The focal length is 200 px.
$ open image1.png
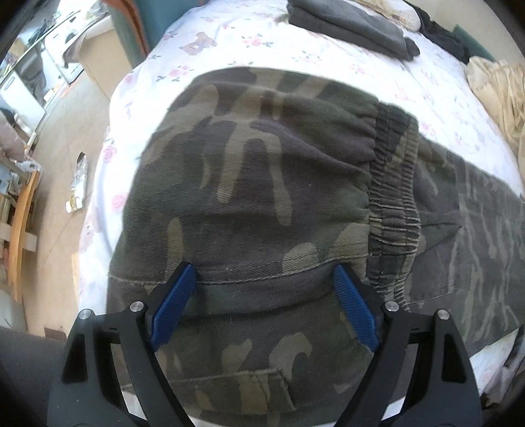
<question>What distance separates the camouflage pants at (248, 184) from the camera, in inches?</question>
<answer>4.0 inches</answer>
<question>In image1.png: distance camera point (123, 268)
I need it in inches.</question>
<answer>4.2 inches</answer>
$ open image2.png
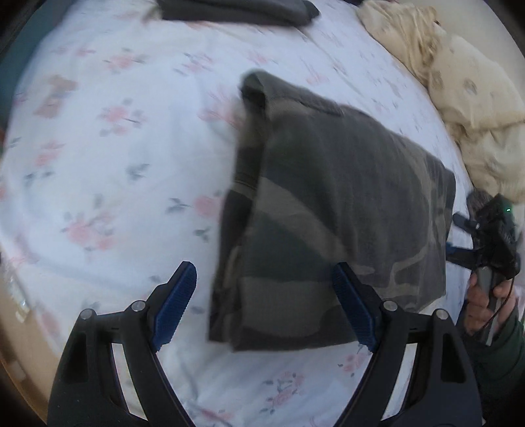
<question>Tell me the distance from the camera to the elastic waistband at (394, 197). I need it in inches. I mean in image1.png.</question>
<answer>4.4 inches</answer>
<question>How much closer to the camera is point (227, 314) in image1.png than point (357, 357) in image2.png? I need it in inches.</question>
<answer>1.9 inches</answer>
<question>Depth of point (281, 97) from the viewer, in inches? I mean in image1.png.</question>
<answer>4.5 inches</answer>
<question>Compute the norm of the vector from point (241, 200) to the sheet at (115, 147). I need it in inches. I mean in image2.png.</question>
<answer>4.2 inches</answer>
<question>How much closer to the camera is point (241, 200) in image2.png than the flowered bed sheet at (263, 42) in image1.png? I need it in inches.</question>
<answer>3.7 inches</answer>
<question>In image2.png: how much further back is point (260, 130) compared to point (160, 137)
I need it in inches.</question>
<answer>1.0 inches</answer>
